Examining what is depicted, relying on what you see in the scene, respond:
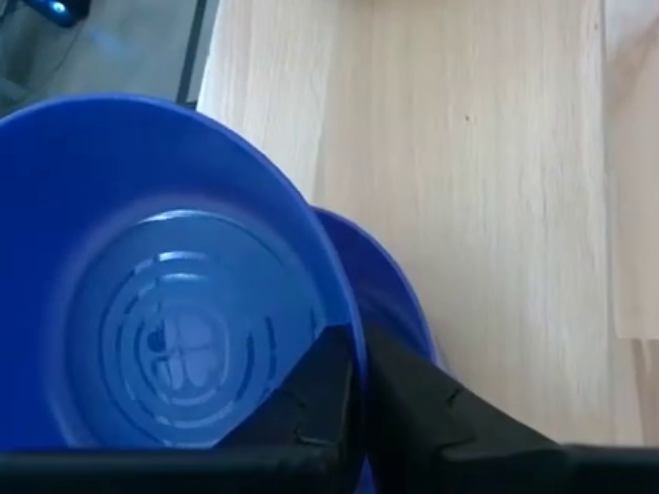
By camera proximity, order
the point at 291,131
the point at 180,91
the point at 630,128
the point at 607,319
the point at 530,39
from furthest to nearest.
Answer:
the point at 180,91, the point at 630,128, the point at 291,131, the point at 530,39, the point at 607,319

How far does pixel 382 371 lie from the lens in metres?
0.08

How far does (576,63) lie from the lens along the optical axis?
0.551 ft

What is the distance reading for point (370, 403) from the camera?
0.09 metres

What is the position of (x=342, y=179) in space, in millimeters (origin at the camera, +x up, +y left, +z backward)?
(28, -5, -211)

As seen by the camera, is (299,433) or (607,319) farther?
(607,319)

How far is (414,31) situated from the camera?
211 millimetres

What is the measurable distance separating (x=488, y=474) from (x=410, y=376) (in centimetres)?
3.2

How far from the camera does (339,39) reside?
236mm

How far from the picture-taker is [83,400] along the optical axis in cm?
15.1

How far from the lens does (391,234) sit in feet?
0.62

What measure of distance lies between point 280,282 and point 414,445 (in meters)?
0.08

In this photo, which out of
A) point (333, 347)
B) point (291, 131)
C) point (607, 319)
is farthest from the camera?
point (291, 131)

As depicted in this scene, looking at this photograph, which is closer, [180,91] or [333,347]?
[333,347]

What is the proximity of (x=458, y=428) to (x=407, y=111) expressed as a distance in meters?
0.16

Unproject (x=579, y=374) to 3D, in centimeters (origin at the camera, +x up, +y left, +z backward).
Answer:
(-3.6, -7.0, -14.0)

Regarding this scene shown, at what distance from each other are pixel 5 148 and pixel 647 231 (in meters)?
0.30

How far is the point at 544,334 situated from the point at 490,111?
0.08m

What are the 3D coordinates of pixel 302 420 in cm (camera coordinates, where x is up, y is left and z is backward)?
(-2.3, 0.4, -6.4)

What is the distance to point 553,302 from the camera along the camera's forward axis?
150 millimetres

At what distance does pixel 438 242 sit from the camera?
0.582 ft

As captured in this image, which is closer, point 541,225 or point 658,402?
point 541,225

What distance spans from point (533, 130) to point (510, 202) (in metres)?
0.03
